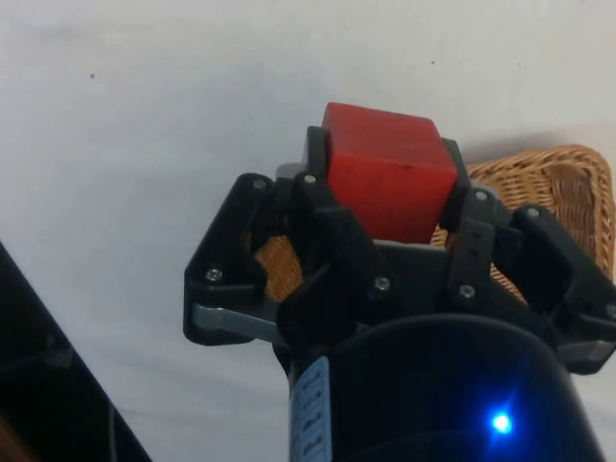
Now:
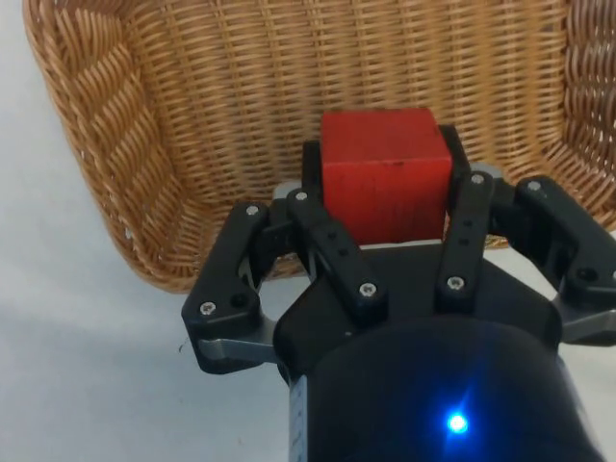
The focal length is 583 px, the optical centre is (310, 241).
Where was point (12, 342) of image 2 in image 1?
[189, 391]
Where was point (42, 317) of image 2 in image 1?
[212, 375]
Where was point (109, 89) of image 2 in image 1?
[280, 258]
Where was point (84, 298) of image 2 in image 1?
[240, 364]
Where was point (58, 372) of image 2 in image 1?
[217, 410]
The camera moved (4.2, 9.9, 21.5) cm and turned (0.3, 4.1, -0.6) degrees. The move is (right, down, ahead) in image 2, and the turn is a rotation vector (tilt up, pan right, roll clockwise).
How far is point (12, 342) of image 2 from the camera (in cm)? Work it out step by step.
Match in image 1: (189, 391)
Lens distortion: small
With the camera's turn undone = (189, 391) rotated by (-0.3, -4.1, 0.6) degrees = (143, 395)
Disparity in x = 143 - 12 = 131 px
Pixels from centre = 143 - 310 = -167 px
Depth = (focal length * move right - pixels from centre * move ahead) / disparity = (583 * 4.2 - (-167) * 21.5) / 131 = (2448.6 - (-3590.5)) / 131 = 6039.1 / 131 = 46.1 cm
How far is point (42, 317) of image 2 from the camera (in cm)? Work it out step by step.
Match in image 1: (212, 375)
Lens distortion: small
With the camera's turn undone = (212, 375) rotated by (-0.3, -4.1, 0.6) degrees = (167, 379)
Disparity in x = 167 - 42 = 125 px
Pixels from centre = 167 - 310 = -143 px
Depth = (focal length * move right - pixels from centre * move ahead) / disparity = (583 * 4.2 - (-143) * 21.5) / 125 = (2448.6 - (-3074.5)) / 125 = 5523.1 / 125 = 44.2 cm
